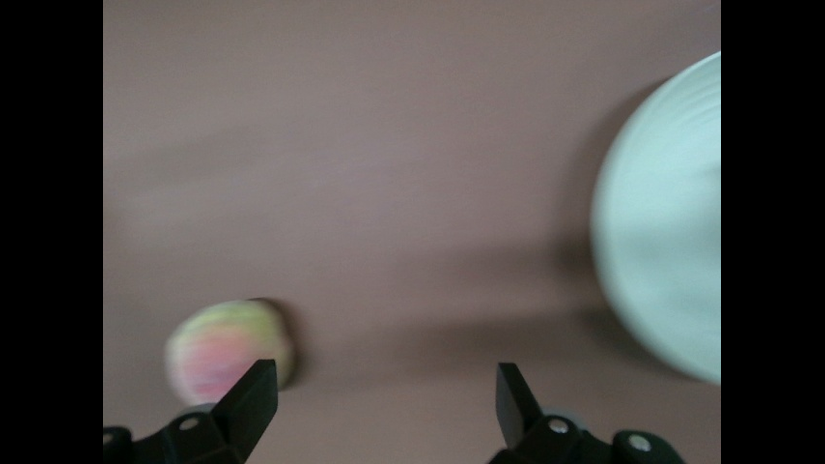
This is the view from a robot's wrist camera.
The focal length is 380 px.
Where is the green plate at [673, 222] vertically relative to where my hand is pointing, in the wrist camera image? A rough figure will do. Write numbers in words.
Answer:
Six centimetres up
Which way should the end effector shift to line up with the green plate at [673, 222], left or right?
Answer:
Right
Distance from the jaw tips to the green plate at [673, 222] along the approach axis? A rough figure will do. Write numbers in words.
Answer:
Ten centimetres
